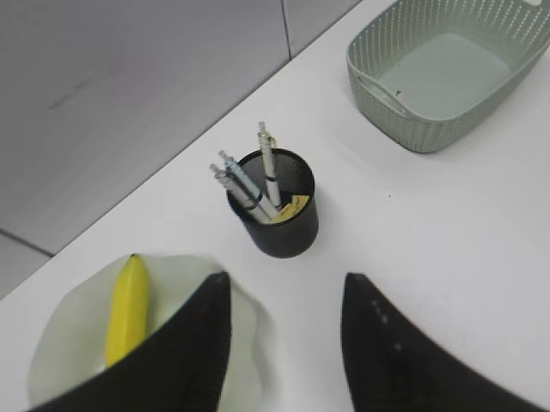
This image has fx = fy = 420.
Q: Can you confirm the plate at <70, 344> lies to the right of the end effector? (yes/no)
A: no
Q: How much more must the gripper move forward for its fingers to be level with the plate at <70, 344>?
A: About 233 millimeters.
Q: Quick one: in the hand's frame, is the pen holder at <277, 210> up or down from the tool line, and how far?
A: 95 millimeters down.
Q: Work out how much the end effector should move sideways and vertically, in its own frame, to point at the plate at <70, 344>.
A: 205 millimeters left / 219 millimeters down.
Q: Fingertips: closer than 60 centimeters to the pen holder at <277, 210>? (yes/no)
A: yes
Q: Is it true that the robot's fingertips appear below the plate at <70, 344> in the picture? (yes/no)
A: No.
